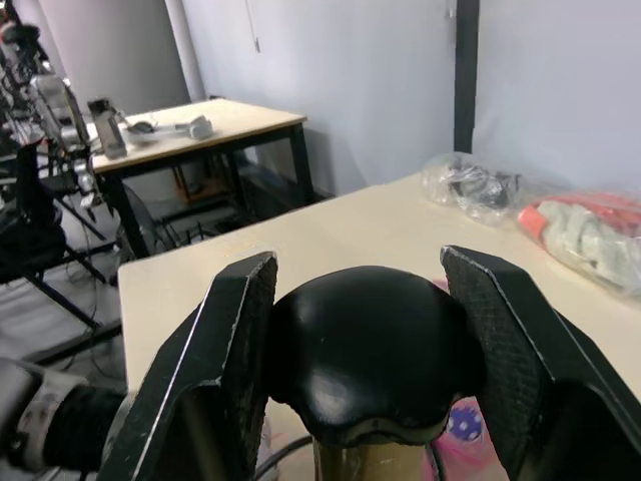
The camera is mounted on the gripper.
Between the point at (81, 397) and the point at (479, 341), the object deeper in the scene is the point at (81, 397).
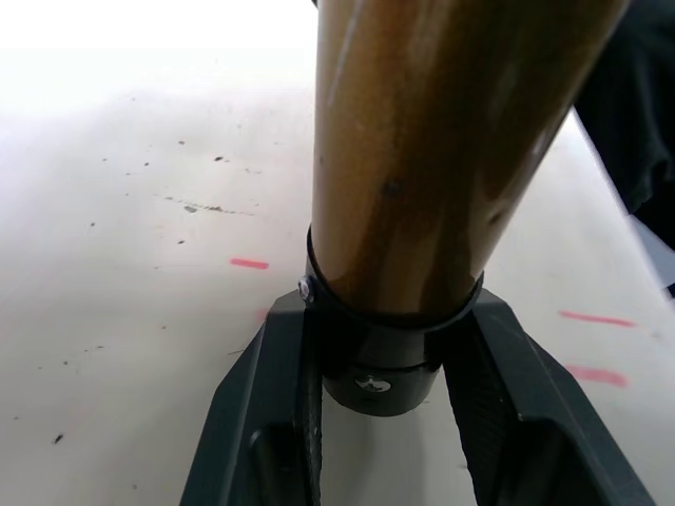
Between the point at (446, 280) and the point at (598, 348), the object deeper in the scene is the point at (598, 348).
